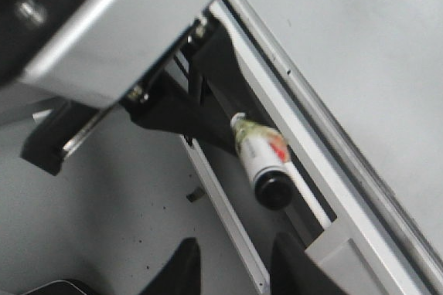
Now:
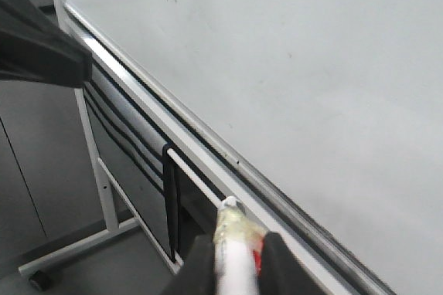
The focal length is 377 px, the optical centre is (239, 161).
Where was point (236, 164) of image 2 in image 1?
[286, 73]
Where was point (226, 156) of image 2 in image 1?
[274, 60]
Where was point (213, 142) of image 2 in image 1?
[261, 38]
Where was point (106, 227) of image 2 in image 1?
hidden
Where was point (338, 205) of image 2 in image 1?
[417, 166]
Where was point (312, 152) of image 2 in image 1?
[404, 91]
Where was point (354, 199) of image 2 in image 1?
out of view
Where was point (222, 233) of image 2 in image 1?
moved
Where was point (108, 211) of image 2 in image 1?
hidden
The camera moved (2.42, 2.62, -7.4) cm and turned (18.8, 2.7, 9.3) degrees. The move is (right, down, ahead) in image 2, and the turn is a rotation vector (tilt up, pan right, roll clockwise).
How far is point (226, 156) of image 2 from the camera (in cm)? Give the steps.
Match in image 1: (274, 60)
Lens distortion: small
Without the rotation = (274, 60) rotated by (-18.8, -2.7, -9.3) degrees = (249, 183)
Disparity in y = 183 − 156 = 27 px
Pixels from centre = 183 − 161 = 22 px
Depth = (focal length × move down − pixels from centre × move ahead) / disparity = (377 × 2.62 − 22 × (-7.4)) / 27 = (987.74 − (-162.8)) / 27 = 1150.54 / 27 = 42.6 cm
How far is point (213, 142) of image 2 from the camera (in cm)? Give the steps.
Match in image 1: (261, 38)
Lens distortion: small
Without the rotation = (261, 38) rotated by (-18.8, -2.7, -9.3) degrees = (233, 165)
Disparity in y = 165 − 142 = 23 px
Pixels from centre = 165 − 161 = 4 px
Depth = (focal length × move down − pixels from centre × move ahead) / disparity = (377 × 2.62 − 4 × (-7.4)) / 23 = (987.74 − (-29.6)) / 23 = 1017.34 / 23 = 44.2 cm
